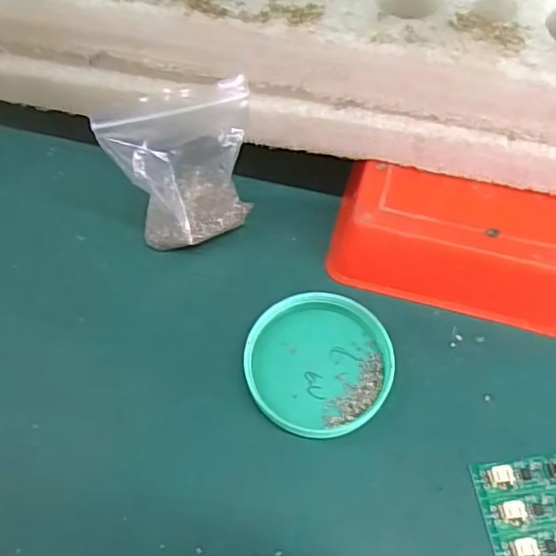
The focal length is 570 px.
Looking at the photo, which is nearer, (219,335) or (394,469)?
(394,469)

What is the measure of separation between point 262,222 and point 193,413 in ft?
0.362

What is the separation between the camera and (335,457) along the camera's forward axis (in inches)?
9.65

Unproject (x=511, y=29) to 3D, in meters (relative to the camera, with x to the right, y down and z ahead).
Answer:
(0.094, -0.100, 0.228)

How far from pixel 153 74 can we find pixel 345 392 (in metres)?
0.179

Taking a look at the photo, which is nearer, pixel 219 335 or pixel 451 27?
pixel 451 27

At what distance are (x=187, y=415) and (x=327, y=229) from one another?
0.125 meters

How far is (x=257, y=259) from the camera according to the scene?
11.82 inches

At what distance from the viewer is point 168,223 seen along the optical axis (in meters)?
0.290

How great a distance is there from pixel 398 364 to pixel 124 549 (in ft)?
0.468

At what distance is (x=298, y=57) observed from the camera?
248 millimetres

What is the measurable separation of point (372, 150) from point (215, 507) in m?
0.178

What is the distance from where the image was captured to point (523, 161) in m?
0.255

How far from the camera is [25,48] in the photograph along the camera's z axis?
287 millimetres

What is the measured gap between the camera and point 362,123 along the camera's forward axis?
26.2cm

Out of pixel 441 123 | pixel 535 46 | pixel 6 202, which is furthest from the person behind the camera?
pixel 6 202

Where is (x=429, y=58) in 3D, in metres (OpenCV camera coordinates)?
(0.061, -0.087, 0.226)

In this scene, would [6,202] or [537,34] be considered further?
[6,202]

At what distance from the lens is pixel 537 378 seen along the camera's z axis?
0.873ft

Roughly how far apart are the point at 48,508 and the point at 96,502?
2.0 cm

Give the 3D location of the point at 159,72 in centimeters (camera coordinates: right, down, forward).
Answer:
(-5.8, -10.0, 27.7)

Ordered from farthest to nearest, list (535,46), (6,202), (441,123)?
(6,202) → (441,123) → (535,46)

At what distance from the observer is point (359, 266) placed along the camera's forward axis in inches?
10.89
